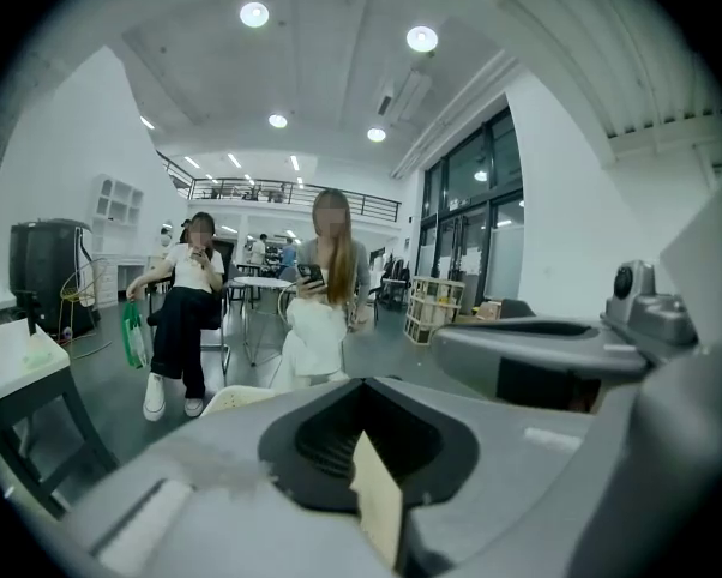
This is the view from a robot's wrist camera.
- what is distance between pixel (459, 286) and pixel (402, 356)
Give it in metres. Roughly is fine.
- about 1.20 m
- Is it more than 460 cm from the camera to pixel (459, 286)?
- no
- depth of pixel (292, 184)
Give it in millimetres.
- about 5575 mm
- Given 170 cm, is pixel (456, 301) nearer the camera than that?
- no
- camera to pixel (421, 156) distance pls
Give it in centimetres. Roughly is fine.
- about 455 cm
